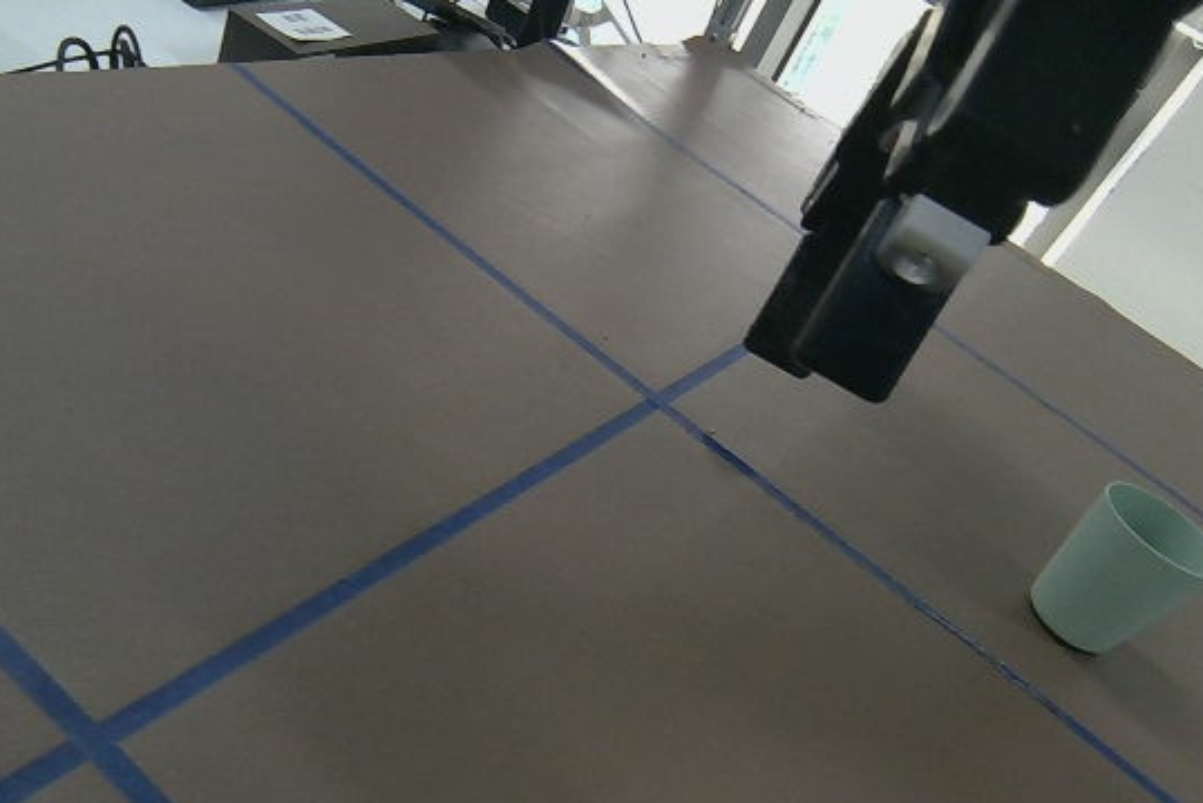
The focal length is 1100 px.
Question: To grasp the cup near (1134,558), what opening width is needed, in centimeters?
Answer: 6.6 cm

